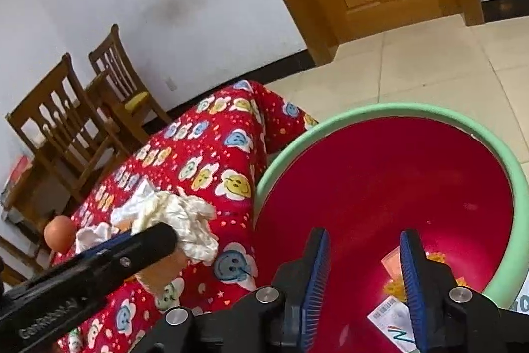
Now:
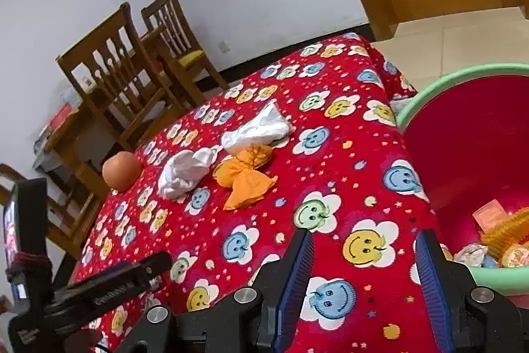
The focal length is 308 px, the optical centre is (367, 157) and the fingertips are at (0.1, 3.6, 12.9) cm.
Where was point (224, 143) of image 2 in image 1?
[112, 220]
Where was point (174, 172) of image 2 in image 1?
[82, 245]
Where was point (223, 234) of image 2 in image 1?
[116, 306]
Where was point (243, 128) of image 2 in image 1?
[126, 205]
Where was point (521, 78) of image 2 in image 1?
[398, 118]
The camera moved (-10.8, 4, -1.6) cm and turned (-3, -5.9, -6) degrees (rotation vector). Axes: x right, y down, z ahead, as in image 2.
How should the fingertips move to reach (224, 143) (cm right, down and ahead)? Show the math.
Match in image 1: (112, 220)
Lens distortion: too large to triangulate
Depth by eye ≈ 28.4 cm
Right of the camera ≈ -14.4 cm
Down from the camera ≈ -1.4 cm
From the fingertips = (right, down, depth) − fingertips = (-14.4, -1.4, 28.4) − (0.1, 3.6, 12.9) = (-14.5, -5.0, 15.5) cm
Between the fingers? no
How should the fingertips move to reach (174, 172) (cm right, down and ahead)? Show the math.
Match in image 1: (82, 245)
Lens distortion: too large to triangulate
Depth by eye ≈ 28.3 cm
Right of the camera ≈ -20.7 cm
Down from the camera ≈ 1.5 cm
From the fingertips = (right, down, depth) − fingertips = (-20.7, 1.5, 28.3) − (0.1, 3.6, 12.9) = (-20.8, -2.1, 15.4) cm
Between the fingers? no
